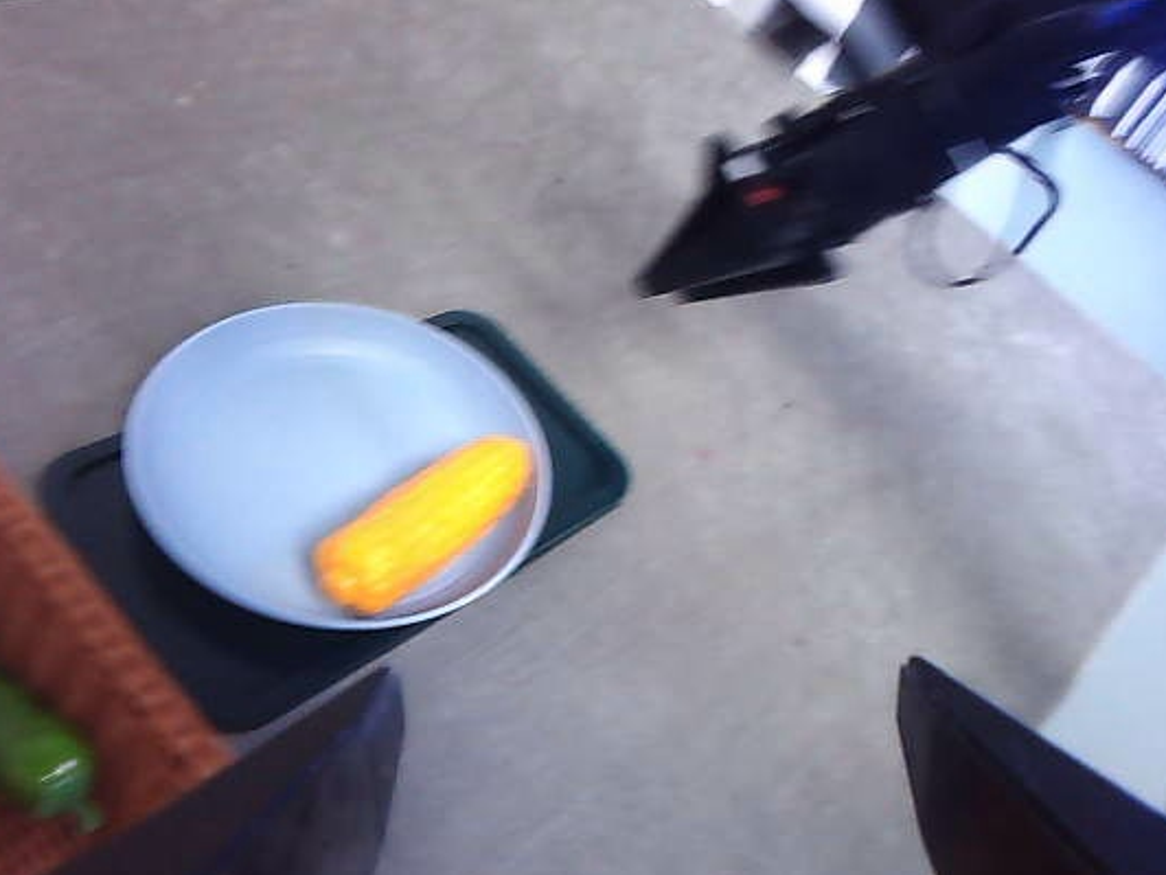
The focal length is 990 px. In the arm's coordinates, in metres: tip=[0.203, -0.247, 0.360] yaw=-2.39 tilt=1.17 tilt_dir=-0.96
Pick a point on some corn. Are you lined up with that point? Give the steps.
Corn: at (424, 523)
Where the gripper would land, going straight down: below the picture
Error right in the picture ≈ -0.026 m
Error up in the picture ≈ 0.265 m
Picture right, in the arm's axes = (cos(yaw), sin(yaw)) = (cos(-2.39), sin(-2.39)) = (-0.731, -0.683)
Picture up, in the arm's axes = (-sin(yaw), cos(yaw)) = (0.683, -0.731)
Move = error right × picture right + error up × picture up = -0.026 × (-0.731, -0.683) + 0.265 × (0.683, -0.731) = (0.200, -0.176) m
Target = tip + move = (0.203, -0.247) + (0.200, -0.176) = (0.403, -0.423) m
Length of the move = √(0.200² + (-0.176)²) = 0.266 m
Lined up (within 0.02 m)? 0.266 ≥ 0.02, so no
